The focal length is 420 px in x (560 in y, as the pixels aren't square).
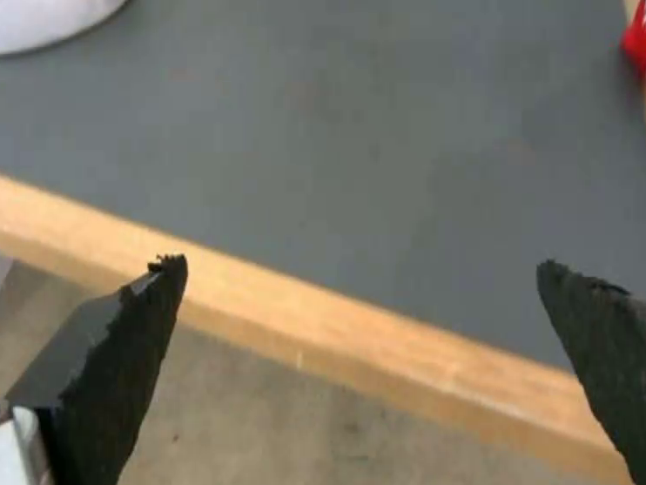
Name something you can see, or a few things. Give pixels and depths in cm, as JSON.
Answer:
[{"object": "mat", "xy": [388, 114], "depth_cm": 34.9}]

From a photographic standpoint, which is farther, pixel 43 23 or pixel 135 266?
pixel 43 23

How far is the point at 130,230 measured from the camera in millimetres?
289

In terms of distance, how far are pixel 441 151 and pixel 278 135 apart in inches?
4.97

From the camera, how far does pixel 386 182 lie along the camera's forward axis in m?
0.304

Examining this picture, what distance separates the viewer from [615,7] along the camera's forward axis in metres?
0.436

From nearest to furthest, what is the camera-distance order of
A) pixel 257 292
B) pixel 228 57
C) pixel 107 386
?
pixel 107 386 < pixel 257 292 < pixel 228 57

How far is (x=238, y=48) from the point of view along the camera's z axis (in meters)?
0.417

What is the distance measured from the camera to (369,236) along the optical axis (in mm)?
277

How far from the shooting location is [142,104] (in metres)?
0.370

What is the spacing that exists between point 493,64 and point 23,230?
1.276 ft

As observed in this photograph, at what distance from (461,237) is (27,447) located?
0.248 metres

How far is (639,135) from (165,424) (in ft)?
3.365

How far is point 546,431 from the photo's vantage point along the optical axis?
206mm

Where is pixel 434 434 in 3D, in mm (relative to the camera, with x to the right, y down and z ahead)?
(263, 340, 984)

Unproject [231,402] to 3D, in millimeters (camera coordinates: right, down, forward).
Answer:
(-231, 302, 1052)

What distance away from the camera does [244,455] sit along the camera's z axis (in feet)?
3.219

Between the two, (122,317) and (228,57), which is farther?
(228,57)
